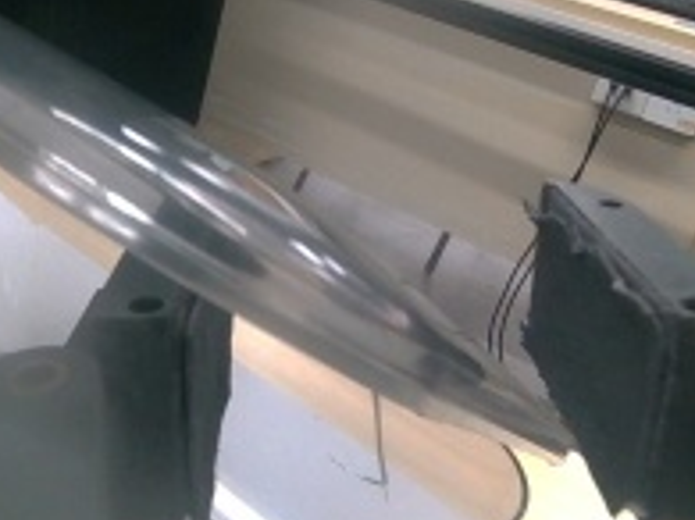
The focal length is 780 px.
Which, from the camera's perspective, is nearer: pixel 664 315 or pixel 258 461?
pixel 664 315

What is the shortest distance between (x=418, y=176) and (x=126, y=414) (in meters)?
1.487

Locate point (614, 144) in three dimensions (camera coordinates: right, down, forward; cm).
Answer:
(44.5, -19.5, 129.9)

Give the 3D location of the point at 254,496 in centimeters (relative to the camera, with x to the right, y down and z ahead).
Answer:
(-3.3, 8.4, 28.3)

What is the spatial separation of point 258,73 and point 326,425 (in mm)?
1518

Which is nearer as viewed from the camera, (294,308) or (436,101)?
(294,308)

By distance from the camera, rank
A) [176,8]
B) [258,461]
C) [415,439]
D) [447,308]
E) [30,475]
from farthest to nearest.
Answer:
[447,308]
[176,8]
[258,461]
[415,439]
[30,475]

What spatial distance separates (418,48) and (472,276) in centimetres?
67.0

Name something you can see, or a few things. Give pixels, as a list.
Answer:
- lid (8, 105)

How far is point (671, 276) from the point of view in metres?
0.076

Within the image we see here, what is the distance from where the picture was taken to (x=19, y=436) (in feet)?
0.185

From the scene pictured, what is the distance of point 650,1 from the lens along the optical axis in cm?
139.2

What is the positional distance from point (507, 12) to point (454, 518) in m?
0.884

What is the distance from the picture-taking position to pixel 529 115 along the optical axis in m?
1.367

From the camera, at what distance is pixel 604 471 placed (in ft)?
0.272

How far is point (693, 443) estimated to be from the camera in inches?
2.89

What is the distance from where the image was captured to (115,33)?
1368 mm

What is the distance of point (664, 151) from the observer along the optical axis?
4.152 feet
